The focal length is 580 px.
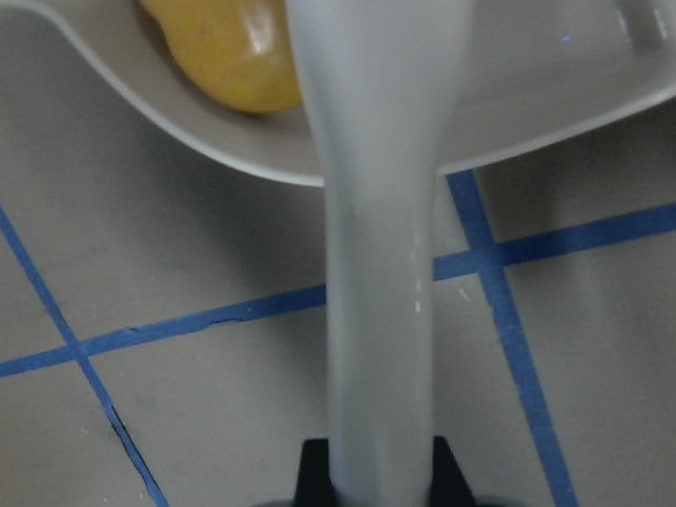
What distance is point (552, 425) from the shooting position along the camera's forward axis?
24.1 cm

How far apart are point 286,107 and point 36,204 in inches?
6.80

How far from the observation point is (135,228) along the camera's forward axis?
0.279 meters

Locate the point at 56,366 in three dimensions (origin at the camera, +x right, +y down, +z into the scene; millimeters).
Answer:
(-167, 67, 342)

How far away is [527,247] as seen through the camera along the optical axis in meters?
0.216

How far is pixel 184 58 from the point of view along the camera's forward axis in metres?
0.186

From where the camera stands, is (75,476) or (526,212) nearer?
(526,212)

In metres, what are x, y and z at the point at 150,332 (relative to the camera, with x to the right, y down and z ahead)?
(-0.098, 0.041, 0.303)

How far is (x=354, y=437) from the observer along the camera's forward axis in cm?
12.3

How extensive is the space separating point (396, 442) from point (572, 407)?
5.58 inches

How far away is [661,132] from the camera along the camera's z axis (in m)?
0.187

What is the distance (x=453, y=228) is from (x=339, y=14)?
0.393ft

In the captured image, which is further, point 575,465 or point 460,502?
point 575,465

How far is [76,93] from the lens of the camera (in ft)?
0.855

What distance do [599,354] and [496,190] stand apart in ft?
0.247

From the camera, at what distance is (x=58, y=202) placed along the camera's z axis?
0.290 metres

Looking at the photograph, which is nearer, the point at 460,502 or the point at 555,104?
the point at 460,502

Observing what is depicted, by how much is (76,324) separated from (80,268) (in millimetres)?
38

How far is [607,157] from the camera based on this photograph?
0.640ft

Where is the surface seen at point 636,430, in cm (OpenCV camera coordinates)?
(11.8, 7.0, 22.9)

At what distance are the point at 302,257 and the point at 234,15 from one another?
4.28 inches

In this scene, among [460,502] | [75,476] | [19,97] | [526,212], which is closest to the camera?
[460,502]

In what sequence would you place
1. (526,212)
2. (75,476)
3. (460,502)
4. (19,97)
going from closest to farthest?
(460,502) → (526,212) → (19,97) → (75,476)
